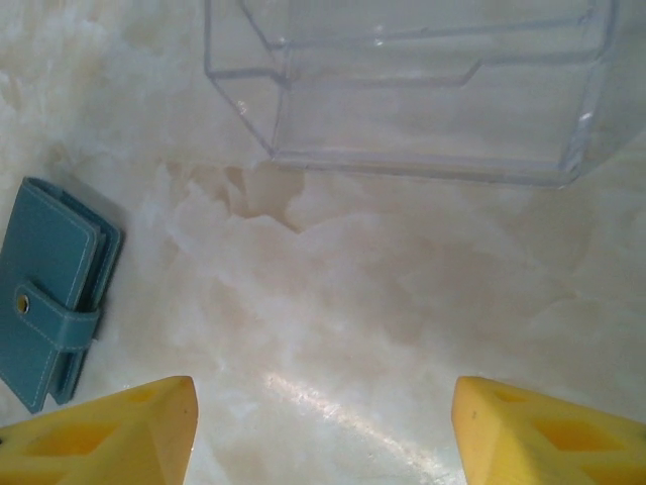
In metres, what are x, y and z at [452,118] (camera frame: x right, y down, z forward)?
(0.043, -0.042, 0.131)

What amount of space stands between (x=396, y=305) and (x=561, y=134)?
0.07 m

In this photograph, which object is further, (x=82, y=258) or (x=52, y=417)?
(x=82, y=258)

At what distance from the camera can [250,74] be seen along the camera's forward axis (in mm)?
168

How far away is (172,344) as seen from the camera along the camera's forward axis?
18.4 cm

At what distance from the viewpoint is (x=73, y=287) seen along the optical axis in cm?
18.8

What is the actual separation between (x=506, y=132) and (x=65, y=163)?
0.749ft

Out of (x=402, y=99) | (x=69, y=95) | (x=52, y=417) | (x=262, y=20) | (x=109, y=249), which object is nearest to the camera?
(x=52, y=417)

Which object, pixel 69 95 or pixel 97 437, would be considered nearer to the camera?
pixel 97 437

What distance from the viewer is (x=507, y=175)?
0.406 ft

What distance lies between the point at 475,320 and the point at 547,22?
9.4cm

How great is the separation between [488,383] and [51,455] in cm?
8.3

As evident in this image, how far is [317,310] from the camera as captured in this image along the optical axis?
152 mm

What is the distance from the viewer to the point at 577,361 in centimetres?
11.4

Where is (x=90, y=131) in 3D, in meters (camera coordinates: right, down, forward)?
(-0.127, -0.063, 0.215)

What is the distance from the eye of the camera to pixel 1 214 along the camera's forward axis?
252 mm

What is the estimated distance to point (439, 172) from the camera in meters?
0.13
